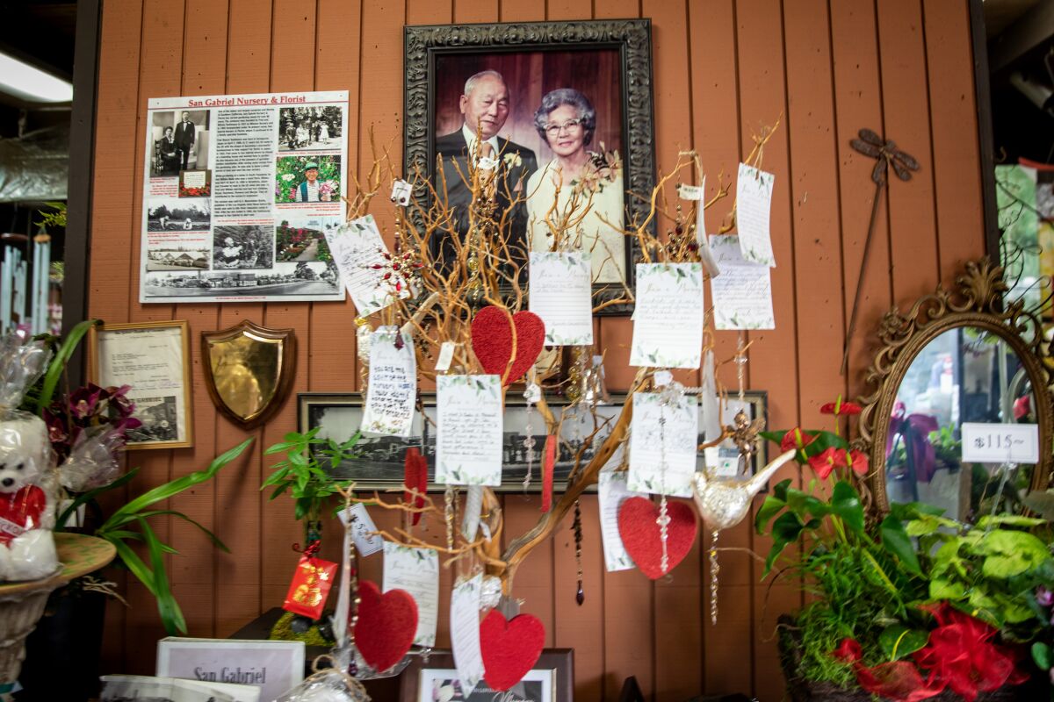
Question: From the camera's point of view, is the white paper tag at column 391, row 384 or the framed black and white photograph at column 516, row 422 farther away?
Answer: framed black and white photograph

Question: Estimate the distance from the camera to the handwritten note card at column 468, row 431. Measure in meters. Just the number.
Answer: 1.14

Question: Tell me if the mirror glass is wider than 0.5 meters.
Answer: no

